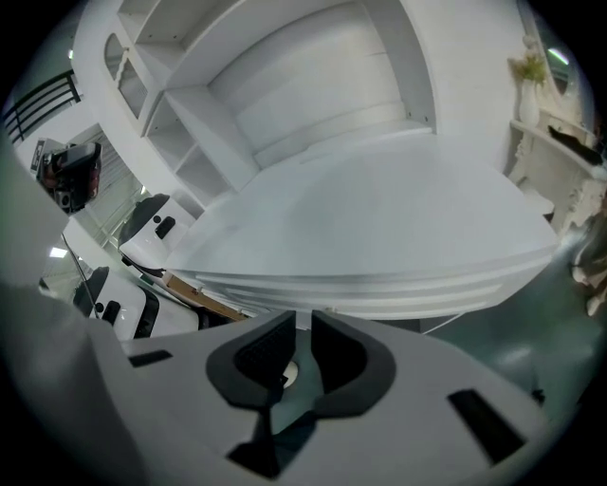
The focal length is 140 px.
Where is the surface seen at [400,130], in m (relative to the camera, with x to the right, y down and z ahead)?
(0.260, -0.296, 0.280)

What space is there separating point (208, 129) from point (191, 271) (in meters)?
0.521

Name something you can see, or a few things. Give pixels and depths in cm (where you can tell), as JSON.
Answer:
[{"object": "counter", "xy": [379, 190], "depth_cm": 18.7}, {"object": "drawer", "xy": [379, 296]}]

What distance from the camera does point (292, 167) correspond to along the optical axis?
1.455ft

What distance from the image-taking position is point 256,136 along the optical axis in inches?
21.80

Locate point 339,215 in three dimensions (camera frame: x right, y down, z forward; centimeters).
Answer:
(4.9, -3.5, 19.0)

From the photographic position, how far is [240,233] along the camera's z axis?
290mm

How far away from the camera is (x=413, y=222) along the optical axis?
0.427ft

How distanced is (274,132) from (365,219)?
0.613 metres

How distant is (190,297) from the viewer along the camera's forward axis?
0.627 metres

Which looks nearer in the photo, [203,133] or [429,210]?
[429,210]

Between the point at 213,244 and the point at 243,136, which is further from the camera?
the point at 243,136

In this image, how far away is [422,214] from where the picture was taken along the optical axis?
13.0 cm

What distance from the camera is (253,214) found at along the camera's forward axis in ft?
1.069

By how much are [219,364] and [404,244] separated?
0.523 feet

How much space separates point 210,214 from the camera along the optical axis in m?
0.562

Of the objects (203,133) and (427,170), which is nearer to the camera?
(427,170)

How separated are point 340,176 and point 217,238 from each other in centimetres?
32.6
